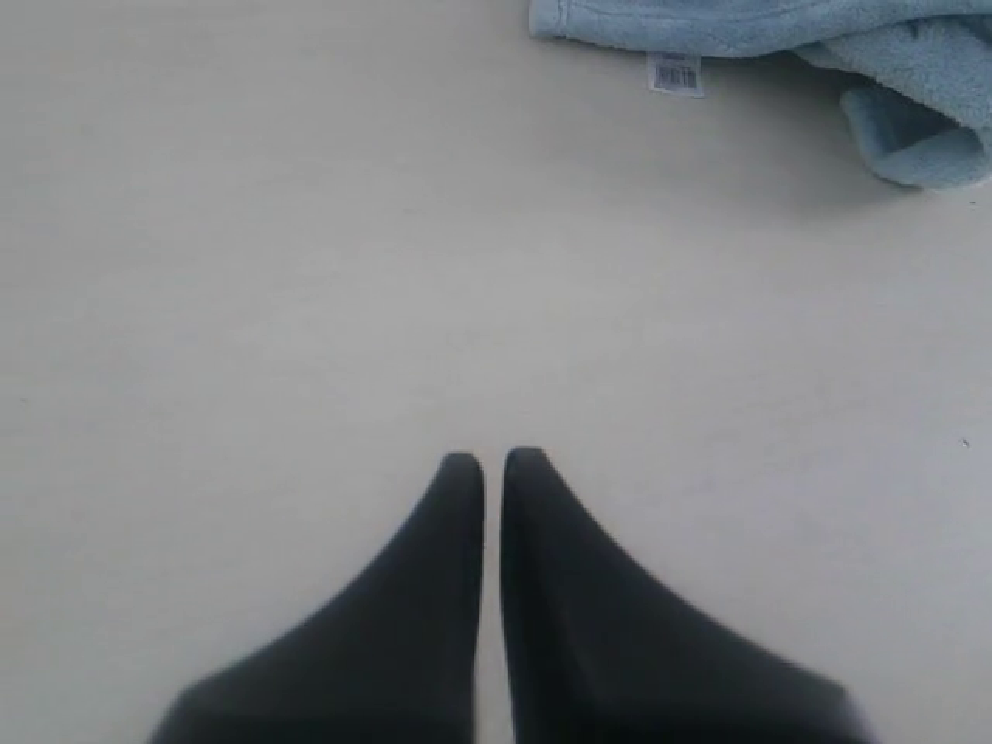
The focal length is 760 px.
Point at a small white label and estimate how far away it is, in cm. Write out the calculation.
Pixel: (673, 73)
Opposite edges: (648, 75), (699, 75)
Apparent size = 699 - 648 = 51 px
True size ≈ 2.9 cm
Depth = focal length × true size / apparent size = 760 × 2.9 / 51 = 43.2 cm
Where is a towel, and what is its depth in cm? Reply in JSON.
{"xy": [918, 112], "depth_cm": 38.6}
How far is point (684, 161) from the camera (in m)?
0.378
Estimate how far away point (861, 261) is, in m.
0.363
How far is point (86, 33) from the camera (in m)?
0.360
